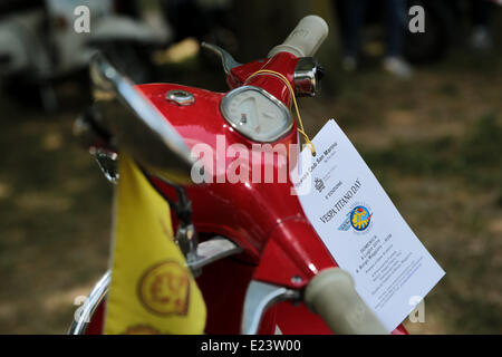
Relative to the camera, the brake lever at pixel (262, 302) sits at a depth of 96.1 cm.
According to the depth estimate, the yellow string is 115.8 cm from the camera.
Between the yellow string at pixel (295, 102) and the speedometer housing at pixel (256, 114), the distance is 11.3 cm.
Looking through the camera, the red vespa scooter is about 103.4 cm away.
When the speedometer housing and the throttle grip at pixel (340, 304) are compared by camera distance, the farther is the speedometer housing.
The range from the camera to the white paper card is 111.6 cm.
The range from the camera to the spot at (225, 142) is 102.7 cm.
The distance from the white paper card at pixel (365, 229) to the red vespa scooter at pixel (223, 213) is 18.9 cm.
